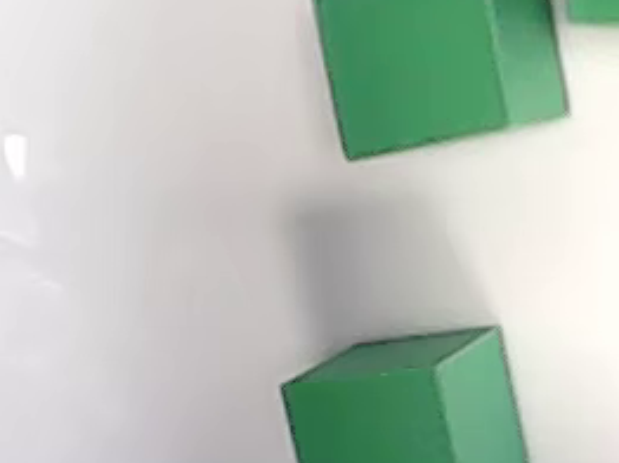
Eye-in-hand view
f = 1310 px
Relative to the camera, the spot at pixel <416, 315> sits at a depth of 18.1 cm.
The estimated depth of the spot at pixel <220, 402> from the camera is 19.8 cm.
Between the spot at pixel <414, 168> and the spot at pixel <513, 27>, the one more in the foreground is the spot at pixel <513, 27>.
